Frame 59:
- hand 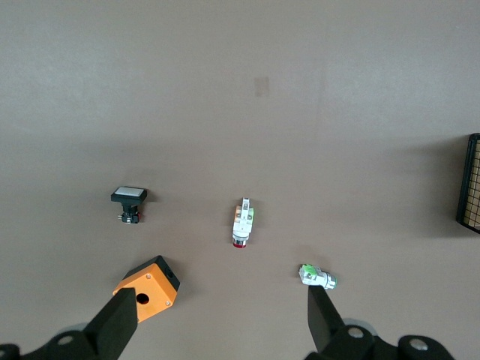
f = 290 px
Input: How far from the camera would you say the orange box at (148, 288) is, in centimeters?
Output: 47.3 cm
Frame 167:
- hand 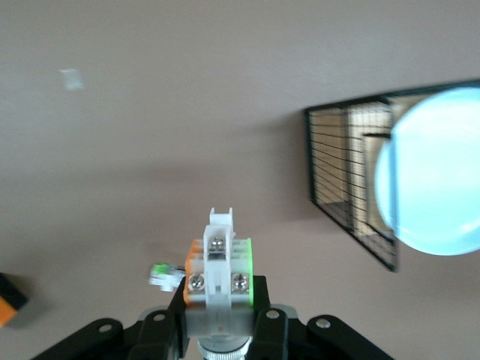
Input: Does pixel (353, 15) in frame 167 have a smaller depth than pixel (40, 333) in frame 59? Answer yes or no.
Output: yes
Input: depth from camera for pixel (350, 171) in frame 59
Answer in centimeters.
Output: 49.4 cm
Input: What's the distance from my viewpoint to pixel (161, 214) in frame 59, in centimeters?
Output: 51.3 cm
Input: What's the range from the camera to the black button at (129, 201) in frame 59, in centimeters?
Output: 47.3 cm
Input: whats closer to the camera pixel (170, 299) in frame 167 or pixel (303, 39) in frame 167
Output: pixel (303, 39) in frame 167
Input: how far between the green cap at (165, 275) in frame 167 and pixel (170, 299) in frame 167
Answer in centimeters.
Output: 7.7 cm
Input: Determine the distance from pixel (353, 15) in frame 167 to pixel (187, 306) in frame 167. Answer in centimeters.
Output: 48.2 cm
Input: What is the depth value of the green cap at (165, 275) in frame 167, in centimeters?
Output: 47.1 cm
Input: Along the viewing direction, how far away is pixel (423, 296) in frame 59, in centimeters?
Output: 55.3 cm
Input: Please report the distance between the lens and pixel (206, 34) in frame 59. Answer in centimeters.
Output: 44.3 cm
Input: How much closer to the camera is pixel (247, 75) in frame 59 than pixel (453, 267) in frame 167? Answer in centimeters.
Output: 8.9 cm
